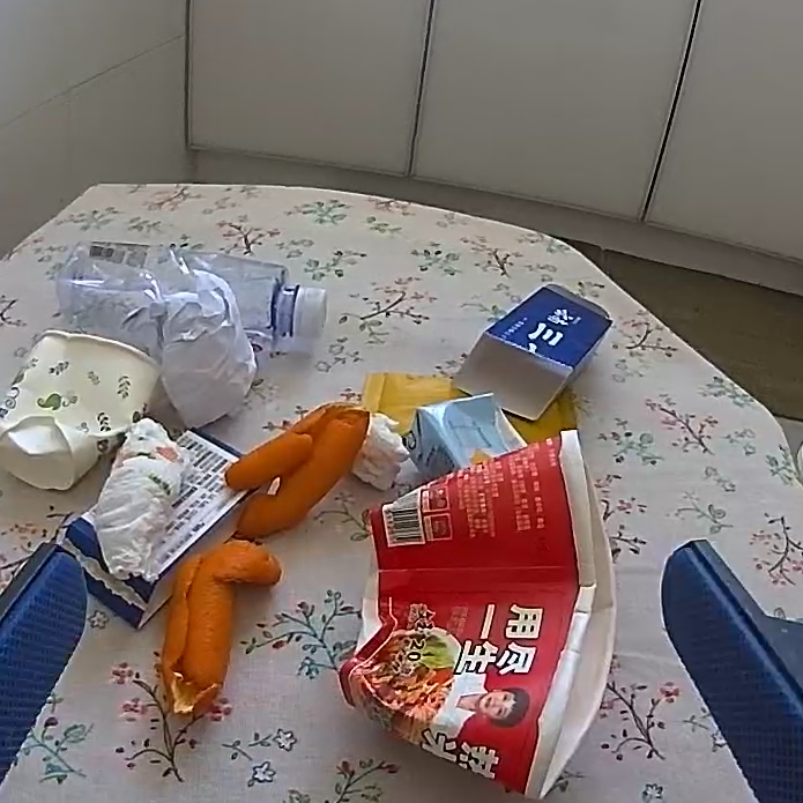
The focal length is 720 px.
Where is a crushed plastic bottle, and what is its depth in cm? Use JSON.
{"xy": [194, 295], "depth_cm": 37.9}
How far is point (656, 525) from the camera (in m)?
0.37
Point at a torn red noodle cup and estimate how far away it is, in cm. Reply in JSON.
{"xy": [483, 618], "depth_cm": 26.7}
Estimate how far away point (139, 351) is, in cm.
38.4
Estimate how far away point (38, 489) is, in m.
0.34
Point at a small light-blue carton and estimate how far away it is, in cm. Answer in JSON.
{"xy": [466, 439], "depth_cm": 36.0}
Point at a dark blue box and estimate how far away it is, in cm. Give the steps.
Location: (541, 347)
Edges: (496, 320), (573, 378)
Size in the image = √((573 − 496)² + (378 − 320)²) = 96 px
Physical size ≈ 5.8 cm
Distance from the camera = focal length × physical size / size in the image = 720 × 5.8 / 96 = 43.5 cm
